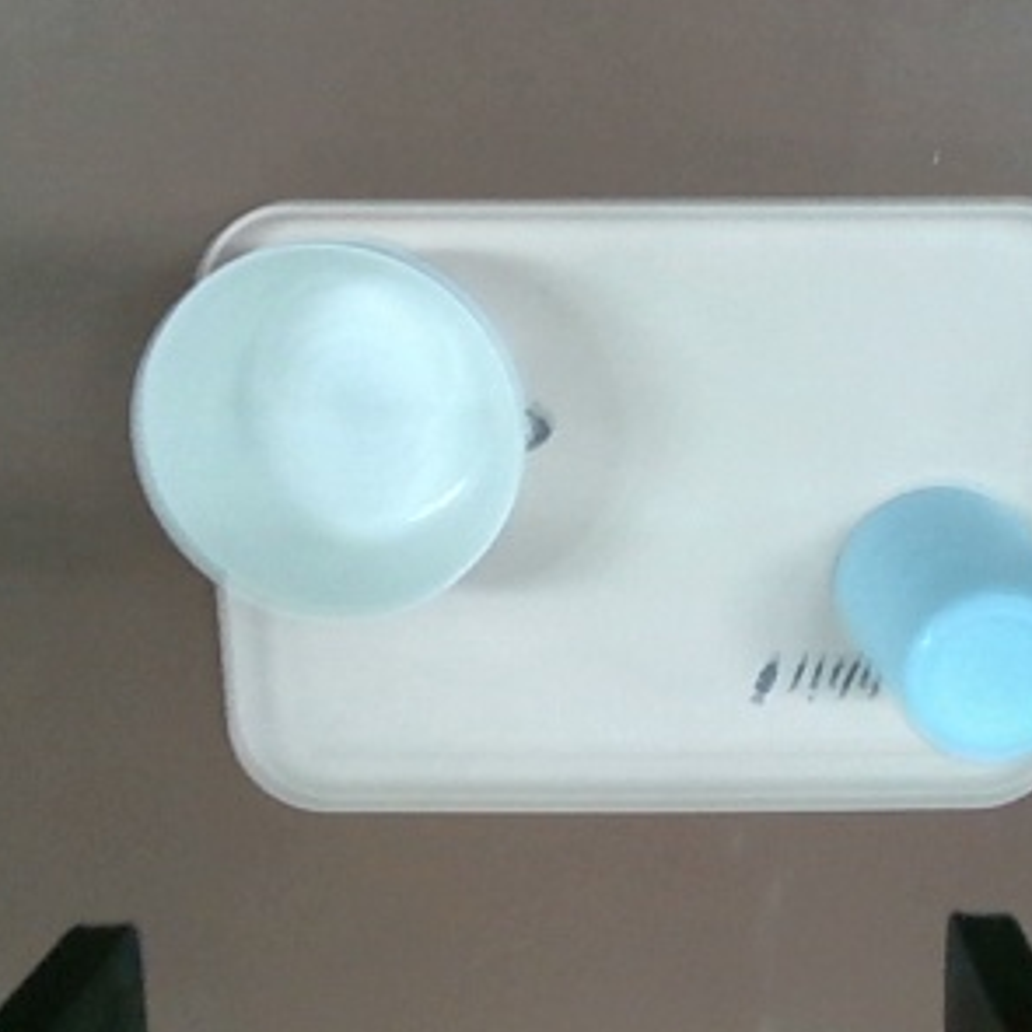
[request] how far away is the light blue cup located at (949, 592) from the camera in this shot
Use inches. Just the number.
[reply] 16.2
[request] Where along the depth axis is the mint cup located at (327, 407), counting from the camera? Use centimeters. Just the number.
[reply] 45.1
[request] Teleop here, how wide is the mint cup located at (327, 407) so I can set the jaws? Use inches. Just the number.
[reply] 4.7
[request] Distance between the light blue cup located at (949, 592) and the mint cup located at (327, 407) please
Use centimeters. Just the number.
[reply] 21.0
